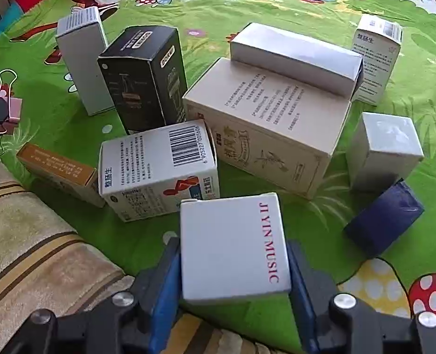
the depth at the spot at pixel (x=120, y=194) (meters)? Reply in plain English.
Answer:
Looking through the camera, the spot at pixel (x=120, y=194) is about 0.155 meters away.
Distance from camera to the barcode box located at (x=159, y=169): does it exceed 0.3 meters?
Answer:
No.
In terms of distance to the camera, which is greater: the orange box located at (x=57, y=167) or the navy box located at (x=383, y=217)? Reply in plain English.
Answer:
When the orange box located at (x=57, y=167) and the navy box located at (x=383, y=217) are compared by camera distance, the farther is the orange box.
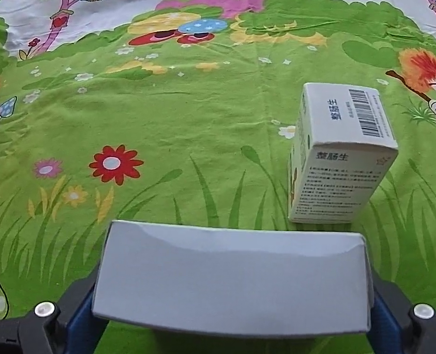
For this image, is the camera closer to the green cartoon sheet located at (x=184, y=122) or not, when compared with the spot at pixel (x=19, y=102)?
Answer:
Yes.
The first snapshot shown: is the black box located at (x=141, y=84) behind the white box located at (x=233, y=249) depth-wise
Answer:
Yes.
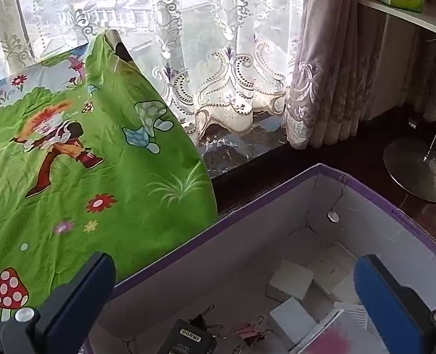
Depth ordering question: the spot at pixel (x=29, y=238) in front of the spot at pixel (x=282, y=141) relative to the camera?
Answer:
Yes.
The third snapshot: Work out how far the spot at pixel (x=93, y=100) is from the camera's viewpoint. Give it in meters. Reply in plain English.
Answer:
In camera coordinates, the spot at pixel (x=93, y=100) has a depth of 0.445 meters.
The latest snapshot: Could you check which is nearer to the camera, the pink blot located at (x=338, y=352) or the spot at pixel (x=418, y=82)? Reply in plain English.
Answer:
Depth-wise, of the pink blot located at (x=338, y=352) and the spot at pixel (x=418, y=82), the nearer is the pink blot located at (x=338, y=352).
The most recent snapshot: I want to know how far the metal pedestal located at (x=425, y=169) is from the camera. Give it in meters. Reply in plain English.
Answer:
The metal pedestal located at (x=425, y=169) appears at a camera distance of 1.082 meters.
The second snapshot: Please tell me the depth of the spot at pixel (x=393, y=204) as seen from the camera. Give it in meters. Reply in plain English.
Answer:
The spot at pixel (x=393, y=204) has a depth from the camera of 0.161 meters.
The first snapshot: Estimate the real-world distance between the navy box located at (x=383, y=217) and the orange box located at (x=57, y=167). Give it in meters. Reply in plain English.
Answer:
The 3D distance between the navy box located at (x=383, y=217) and the orange box located at (x=57, y=167) comes to 0.210 meters.
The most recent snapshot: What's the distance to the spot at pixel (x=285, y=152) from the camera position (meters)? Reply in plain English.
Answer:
In camera coordinates, the spot at pixel (x=285, y=152) has a depth of 1.187 meters.
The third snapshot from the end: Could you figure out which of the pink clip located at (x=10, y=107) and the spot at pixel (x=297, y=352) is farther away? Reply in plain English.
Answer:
Checking the pink clip located at (x=10, y=107) against the spot at pixel (x=297, y=352), the farther from the camera turns out to be the pink clip located at (x=10, y=107).
